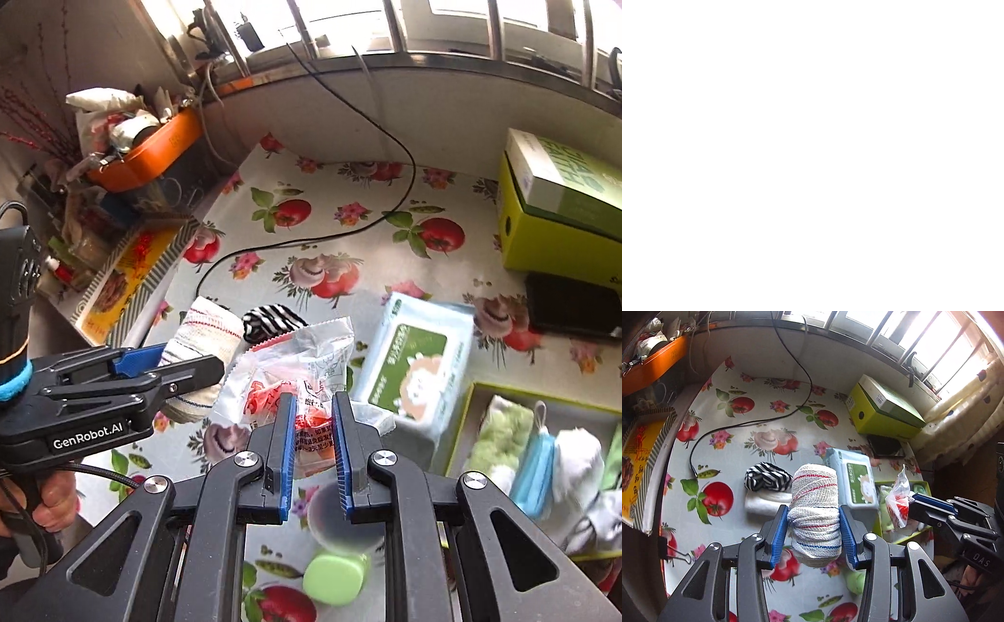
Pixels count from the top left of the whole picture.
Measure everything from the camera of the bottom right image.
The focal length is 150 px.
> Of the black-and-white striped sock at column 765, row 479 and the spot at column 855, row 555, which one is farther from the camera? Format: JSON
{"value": "black-and-white striped sock at column 765, row 479"}
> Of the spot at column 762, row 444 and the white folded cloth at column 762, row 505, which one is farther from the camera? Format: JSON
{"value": "spot at column 762, row 444"}
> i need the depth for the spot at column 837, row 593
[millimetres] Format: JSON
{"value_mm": 217}
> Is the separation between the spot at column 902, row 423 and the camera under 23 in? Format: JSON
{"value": true}
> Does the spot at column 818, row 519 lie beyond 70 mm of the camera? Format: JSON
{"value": true}
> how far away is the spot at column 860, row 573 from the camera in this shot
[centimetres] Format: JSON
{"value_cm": 20.8}
